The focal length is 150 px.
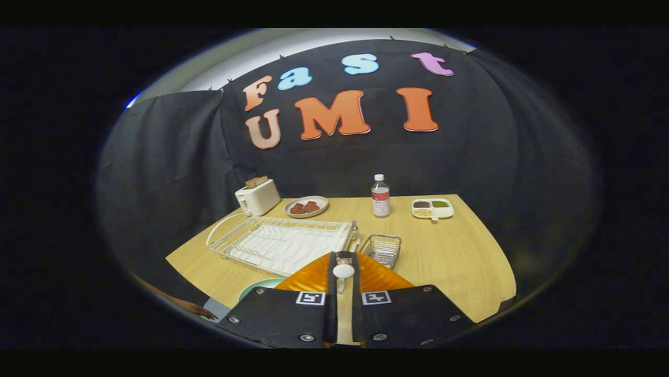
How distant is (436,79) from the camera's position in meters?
0.468

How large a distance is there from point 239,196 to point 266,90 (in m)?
0.685

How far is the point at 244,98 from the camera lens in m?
0.778

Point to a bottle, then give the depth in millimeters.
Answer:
(380, 196), 501 millimeters

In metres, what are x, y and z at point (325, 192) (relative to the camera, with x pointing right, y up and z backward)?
(-0.051, -0.039, -0.832)

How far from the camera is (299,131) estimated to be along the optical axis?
2.509ft

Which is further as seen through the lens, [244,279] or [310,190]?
[310,190]

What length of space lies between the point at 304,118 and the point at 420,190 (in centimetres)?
74.6

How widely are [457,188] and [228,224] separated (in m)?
1.283

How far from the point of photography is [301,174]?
0.838 meters

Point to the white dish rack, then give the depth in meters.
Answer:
[282, 242], 0.470 meters

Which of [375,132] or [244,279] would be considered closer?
[244,279]

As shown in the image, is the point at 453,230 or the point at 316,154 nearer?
the point at 453,230

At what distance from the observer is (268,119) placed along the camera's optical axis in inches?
31.18

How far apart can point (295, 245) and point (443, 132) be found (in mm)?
845

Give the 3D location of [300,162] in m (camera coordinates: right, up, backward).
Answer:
(-0.200, 0.140, -0.817)

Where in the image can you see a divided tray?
(432, 208)

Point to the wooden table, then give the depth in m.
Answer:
[449, 256], 0.283 m

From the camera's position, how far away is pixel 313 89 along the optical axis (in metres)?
0.662

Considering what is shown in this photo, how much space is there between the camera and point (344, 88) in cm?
62.1

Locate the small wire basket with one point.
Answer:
(382, 249)

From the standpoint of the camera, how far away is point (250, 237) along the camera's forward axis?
0.501 metres
